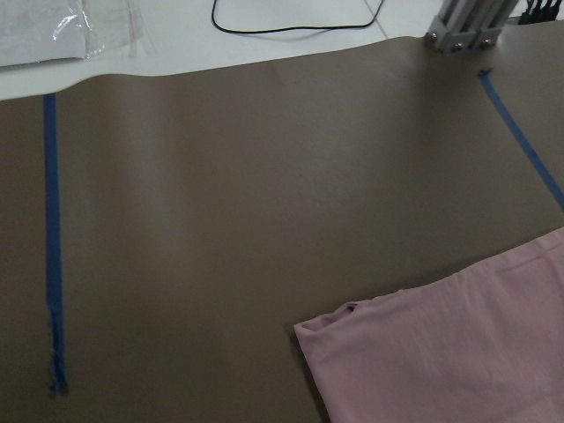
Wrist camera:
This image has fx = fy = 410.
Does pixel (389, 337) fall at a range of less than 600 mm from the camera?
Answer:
Yes
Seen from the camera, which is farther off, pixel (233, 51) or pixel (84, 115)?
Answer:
Pixel (233, 51)
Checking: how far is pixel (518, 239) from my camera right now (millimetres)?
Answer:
About 322 mm
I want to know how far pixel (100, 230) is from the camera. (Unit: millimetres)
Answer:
About 298 mm
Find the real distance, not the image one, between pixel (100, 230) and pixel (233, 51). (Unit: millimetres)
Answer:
About 344 mm
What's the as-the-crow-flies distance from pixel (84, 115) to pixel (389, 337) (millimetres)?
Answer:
About 301 mm
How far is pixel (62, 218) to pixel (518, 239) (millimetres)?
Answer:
About 348 mm
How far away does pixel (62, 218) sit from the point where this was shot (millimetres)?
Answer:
About 300 mm
